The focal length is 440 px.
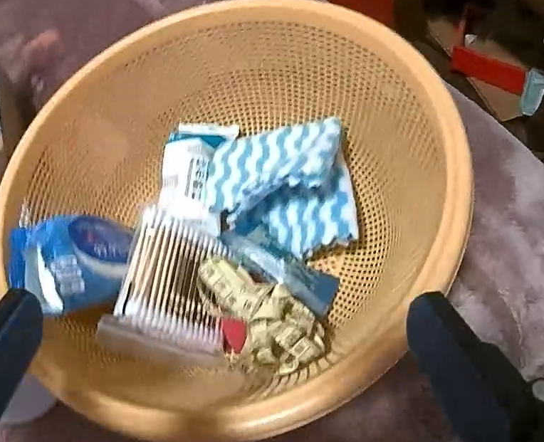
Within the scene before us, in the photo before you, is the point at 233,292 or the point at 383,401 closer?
the point at 233,292

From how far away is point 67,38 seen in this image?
465mm

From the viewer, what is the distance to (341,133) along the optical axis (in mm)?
300

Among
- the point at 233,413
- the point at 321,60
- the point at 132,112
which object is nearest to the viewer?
the point at 233,413

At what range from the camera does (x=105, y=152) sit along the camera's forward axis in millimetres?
307

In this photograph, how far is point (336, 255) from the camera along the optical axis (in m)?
0.29

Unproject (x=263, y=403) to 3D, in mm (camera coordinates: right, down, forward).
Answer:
(-2, 70, 158)

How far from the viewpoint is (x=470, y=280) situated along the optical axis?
284 millimetres

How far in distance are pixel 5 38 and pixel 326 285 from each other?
543 mm

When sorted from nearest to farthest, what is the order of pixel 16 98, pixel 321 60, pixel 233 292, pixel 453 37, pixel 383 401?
pixel 233 292 < pixel 383 401 < pixel 321 60 < pixel 16 98 < pixel 453 37

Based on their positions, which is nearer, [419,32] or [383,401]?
[383,401]

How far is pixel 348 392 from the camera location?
15.5cm

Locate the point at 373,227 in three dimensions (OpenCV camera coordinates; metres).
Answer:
(0.067, 0.005, 0.284)

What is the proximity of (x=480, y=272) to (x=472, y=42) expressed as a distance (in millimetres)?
876

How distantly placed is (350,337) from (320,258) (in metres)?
0.08

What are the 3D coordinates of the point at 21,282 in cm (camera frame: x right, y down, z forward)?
(-13.8, 3.7, 21.5)

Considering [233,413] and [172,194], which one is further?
[172,194]

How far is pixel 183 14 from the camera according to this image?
28.9cm

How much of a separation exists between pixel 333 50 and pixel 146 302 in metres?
0.20

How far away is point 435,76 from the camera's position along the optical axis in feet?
0.69

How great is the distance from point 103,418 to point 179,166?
195mm

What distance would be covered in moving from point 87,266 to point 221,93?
179mm

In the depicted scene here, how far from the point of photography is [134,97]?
31.1cm
